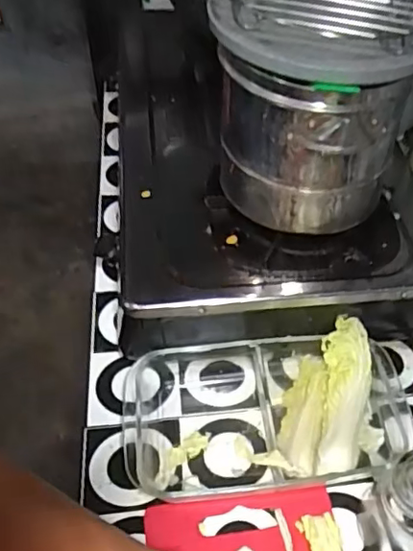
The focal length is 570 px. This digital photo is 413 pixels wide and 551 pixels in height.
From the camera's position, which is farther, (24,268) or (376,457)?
(24,268)

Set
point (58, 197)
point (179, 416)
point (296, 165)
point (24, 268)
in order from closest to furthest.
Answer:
point (296, 165)
point (179, 416)
point (24, 268)
point (58, 197)

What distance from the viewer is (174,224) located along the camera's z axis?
0.777 meters

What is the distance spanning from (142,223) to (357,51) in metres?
0.394

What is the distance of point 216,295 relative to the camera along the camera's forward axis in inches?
23.45

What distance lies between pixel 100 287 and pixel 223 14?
0.360 meters

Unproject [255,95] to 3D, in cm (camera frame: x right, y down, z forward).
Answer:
(4.6, -15.5, 52.0)

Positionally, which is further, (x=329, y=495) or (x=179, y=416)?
(x=179, y=416)

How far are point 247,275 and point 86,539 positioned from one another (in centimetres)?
32.3

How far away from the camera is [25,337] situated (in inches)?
65.44

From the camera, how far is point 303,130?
51.1 centimetres

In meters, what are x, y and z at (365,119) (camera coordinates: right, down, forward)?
(0.141, -0.135, 0.504)

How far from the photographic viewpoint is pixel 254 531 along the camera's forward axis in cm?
52.7

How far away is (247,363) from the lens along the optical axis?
67.2cm

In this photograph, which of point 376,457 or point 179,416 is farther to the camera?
point 179,416

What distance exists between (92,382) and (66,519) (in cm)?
31.1

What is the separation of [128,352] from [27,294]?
3.886ft

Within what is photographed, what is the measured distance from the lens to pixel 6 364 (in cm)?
161.7

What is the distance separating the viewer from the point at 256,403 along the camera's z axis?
0.629 metres

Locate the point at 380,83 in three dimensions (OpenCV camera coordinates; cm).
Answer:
(14.8, -16.0, 48.4)

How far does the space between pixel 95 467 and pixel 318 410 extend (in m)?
0.241

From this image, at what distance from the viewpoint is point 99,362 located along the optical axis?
0.683 m

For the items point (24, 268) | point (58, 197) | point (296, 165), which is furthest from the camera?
point (58, 197)
